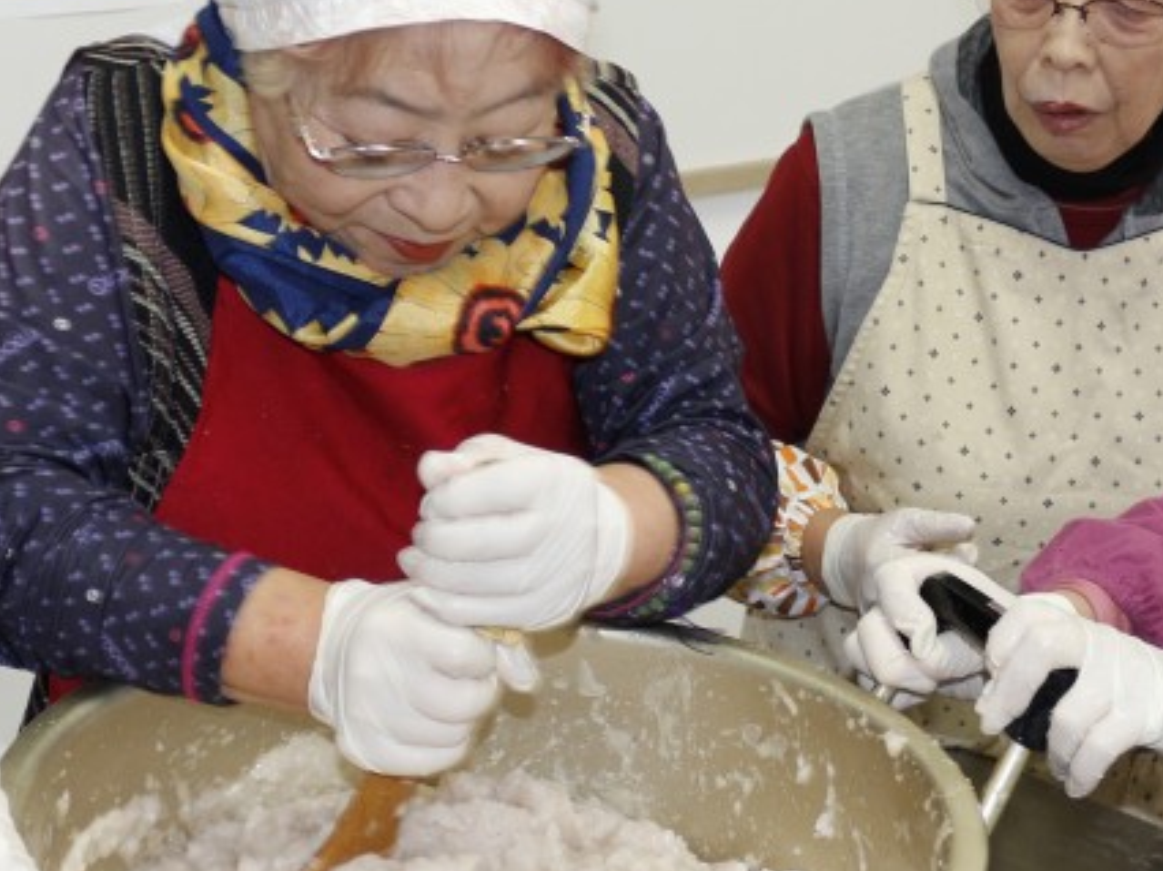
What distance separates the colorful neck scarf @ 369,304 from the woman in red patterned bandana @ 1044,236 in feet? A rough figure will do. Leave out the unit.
2
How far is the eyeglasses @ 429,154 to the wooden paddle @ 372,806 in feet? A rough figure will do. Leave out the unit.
1
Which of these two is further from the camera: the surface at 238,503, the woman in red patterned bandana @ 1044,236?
woman in red patterned bandana @ 1044,236
